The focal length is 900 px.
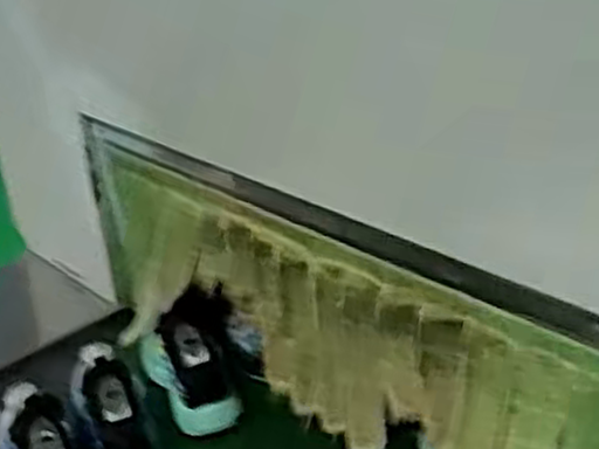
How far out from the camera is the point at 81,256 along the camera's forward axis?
1.151 metres

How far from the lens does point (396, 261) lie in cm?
71.0

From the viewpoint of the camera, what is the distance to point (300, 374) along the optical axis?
2.809ft

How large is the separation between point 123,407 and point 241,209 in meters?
0.214

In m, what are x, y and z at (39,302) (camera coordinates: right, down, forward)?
(-0.369, 0.110, 1.263)

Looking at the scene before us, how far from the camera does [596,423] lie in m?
0.615

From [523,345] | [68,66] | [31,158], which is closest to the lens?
[523,345]

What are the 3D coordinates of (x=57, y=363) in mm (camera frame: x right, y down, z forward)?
(-293, 168, 1080)

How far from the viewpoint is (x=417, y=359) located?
73.6cm

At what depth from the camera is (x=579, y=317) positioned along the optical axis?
59.2 centimetres

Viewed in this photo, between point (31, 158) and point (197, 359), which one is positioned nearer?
point (197, 359)

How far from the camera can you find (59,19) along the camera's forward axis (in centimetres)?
96.7

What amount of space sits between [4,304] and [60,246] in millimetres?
157

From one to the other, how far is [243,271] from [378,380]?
0.598ft

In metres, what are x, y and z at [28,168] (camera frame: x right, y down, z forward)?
(-0.349, -0.072, 1.147)

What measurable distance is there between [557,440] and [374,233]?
20.3 cm

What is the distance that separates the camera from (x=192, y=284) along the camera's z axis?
95.3 cm

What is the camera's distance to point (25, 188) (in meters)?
1.187

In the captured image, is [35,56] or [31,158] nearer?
[35,56]

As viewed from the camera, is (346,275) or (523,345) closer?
(523,345)

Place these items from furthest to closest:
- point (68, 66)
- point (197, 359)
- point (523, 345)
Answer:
1. point (68, 66)
2. point (197, 359)
3. point (523, 345)

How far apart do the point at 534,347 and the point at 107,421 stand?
1.342ft

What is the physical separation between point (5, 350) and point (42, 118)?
14.85 inches
